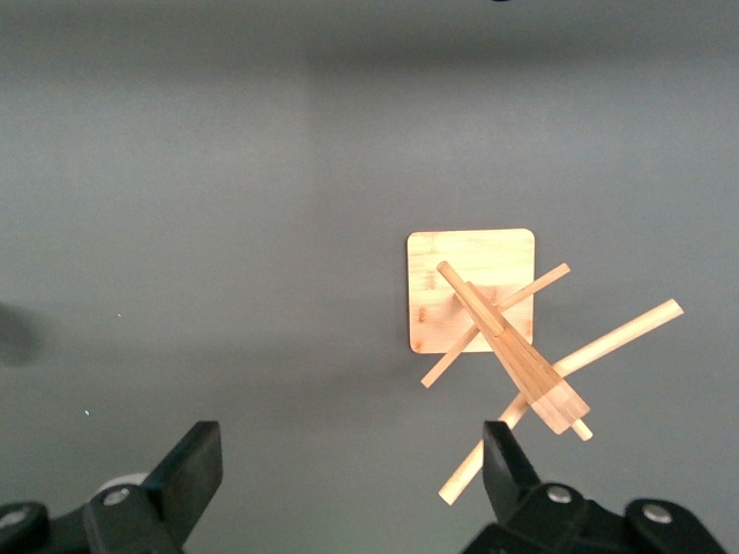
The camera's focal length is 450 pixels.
Identify the one closer to the camera: point (534, 394) or point (118, 137).
A. point (534, 394)
B. point (118, 137)
Answer: A
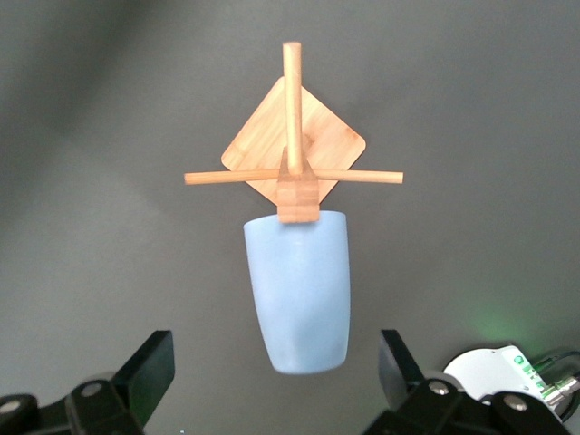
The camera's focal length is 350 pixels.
Identify the one closer to the camera: point (480, 79) or point (520, 317).
A. point (520, 317)
B. point (480, 79)
Answer: B
